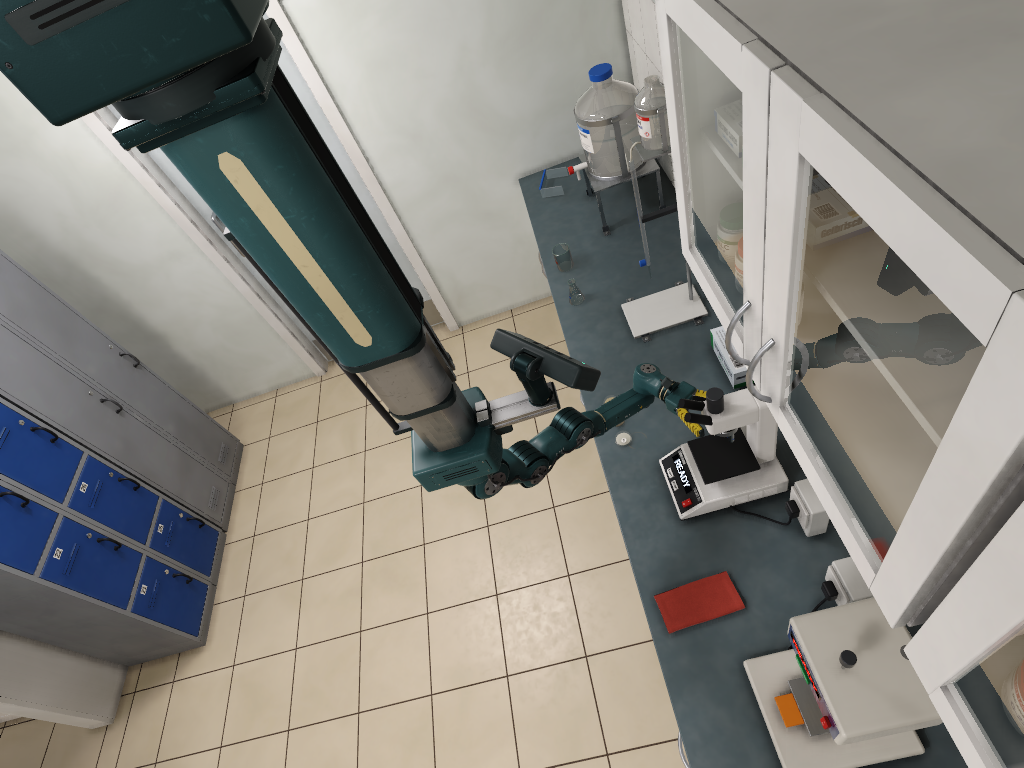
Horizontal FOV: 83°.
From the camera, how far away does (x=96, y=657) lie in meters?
2.76

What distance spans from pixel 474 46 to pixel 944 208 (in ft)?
8.17

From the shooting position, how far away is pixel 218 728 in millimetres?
2572

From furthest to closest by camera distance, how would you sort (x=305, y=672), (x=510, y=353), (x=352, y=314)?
(x=305, y=672) → (x=510, y=353) → (x=352, y=314)

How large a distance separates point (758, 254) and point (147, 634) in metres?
3.03

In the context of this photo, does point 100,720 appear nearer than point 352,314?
No

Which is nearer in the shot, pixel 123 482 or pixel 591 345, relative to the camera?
pixel 591 345

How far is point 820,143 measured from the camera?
52.8cm

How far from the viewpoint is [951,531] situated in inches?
20.37

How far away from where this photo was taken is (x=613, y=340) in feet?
6.96

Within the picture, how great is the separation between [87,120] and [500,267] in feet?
6.58

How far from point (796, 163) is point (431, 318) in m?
3.21

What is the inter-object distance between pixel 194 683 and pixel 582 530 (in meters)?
1.97

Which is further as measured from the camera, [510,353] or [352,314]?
[510,353]

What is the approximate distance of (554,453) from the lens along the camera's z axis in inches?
56.79

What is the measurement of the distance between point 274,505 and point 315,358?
3.143 feet

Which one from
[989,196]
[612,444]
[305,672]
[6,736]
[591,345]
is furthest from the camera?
[6,736]

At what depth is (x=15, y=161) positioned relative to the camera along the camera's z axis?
2.55 meters

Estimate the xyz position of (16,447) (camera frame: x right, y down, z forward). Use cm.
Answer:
(-191.4, 24.5, 224.2)

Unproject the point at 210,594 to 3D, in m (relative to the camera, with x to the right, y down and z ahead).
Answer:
(-1.547, 1.080, 2.978)

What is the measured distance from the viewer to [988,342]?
1.289 feet

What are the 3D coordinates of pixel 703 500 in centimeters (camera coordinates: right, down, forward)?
(52.3, 31.8, 158.5)

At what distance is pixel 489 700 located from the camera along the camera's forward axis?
2299mm
